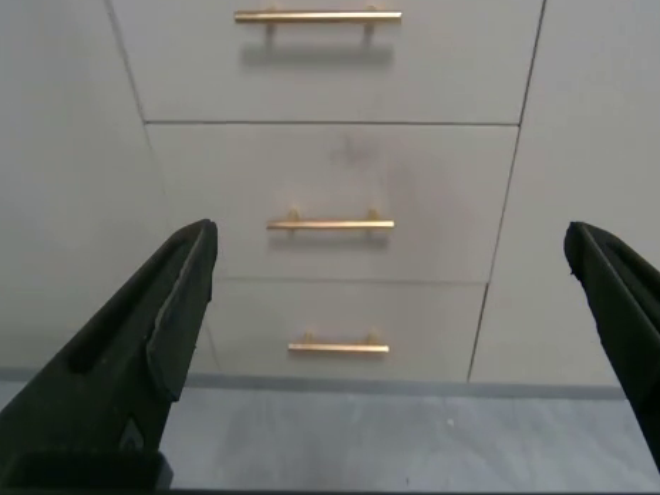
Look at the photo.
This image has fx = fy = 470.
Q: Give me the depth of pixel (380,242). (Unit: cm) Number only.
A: 58.6
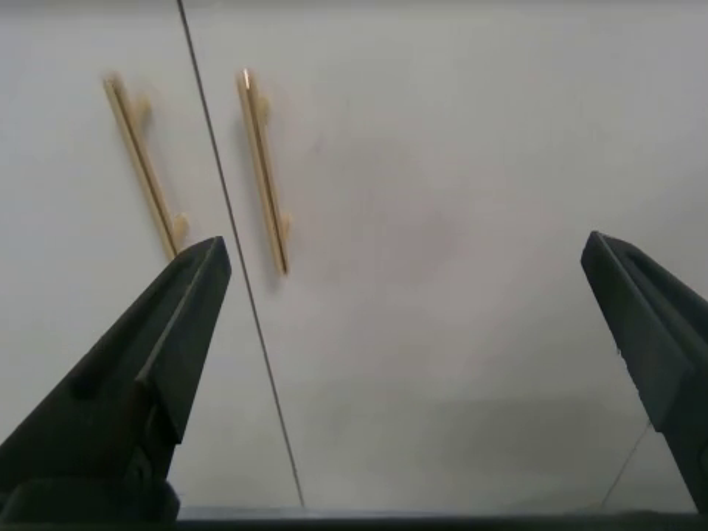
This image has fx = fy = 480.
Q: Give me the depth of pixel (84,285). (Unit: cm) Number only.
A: 42.0
